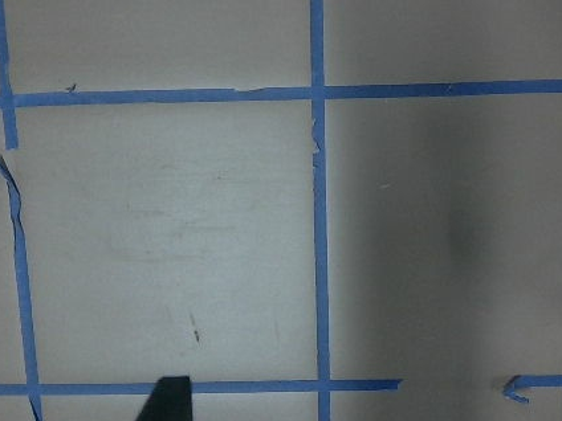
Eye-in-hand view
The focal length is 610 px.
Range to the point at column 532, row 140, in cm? About 45.5 centimetres.
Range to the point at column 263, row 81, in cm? About 46.4 centimetres.
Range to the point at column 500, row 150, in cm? About 45.8 centimetres.
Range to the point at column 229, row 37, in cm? About 46.0 centimetres.
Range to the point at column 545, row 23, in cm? About 43.5 centimetres.
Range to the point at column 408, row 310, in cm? About 49.2 centimetres.
